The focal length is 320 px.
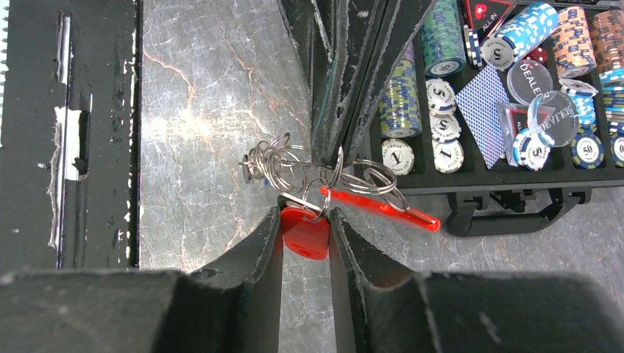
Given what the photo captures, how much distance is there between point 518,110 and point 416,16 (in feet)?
0.953

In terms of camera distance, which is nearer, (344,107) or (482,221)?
(344,107)

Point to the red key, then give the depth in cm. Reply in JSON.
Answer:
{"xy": [306, 237], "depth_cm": 13.7}

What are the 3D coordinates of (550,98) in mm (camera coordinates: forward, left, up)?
(319, -242, 80)

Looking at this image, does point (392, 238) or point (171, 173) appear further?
point (392, 238)

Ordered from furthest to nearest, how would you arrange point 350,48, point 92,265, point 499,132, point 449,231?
point 449,231 > point 499,132 > point 92,265 > point 350,48

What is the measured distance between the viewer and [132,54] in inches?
12.84

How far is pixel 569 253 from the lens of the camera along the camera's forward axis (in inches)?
14.94

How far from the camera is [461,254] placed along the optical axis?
1.173ft

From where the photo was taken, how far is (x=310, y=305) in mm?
326

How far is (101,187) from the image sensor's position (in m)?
0.307

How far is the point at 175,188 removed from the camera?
319 millimetres

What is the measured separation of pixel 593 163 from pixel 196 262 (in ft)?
1.380

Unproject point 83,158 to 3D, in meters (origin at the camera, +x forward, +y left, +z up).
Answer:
(0.307, 0.221, 0.019)

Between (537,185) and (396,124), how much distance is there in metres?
0.162

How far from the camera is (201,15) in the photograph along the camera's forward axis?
13.49 inches

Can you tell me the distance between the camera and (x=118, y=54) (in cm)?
32.4

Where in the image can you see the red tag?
[383, 209]

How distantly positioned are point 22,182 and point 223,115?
19.5cm
